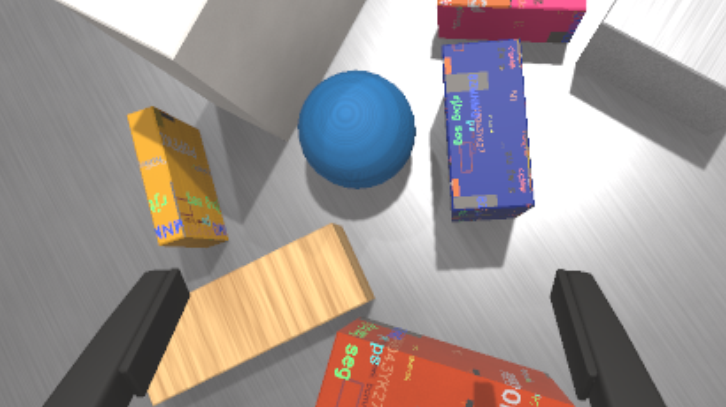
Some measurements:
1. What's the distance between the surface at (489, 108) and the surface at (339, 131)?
64 mm
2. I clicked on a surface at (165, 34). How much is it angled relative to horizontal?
0°
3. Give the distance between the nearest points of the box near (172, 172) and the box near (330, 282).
20 mm
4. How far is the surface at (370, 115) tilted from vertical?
67°
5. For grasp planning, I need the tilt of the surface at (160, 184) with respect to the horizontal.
1°
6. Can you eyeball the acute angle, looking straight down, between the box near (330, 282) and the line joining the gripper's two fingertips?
26°
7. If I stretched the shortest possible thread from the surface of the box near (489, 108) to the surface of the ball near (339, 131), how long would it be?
15 mm
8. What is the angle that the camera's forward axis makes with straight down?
12°
